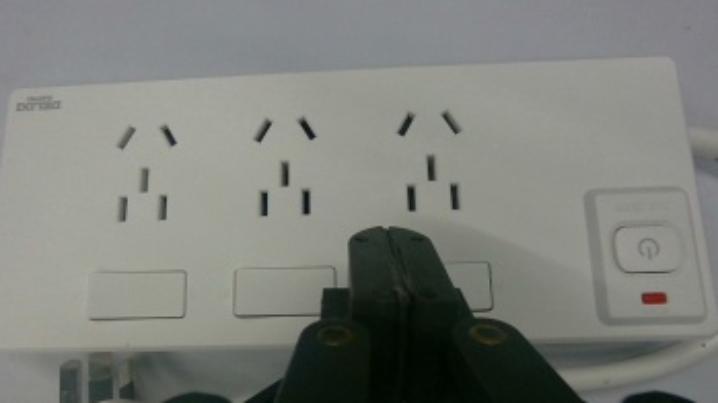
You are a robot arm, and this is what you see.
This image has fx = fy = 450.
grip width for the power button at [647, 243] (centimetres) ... 1.8
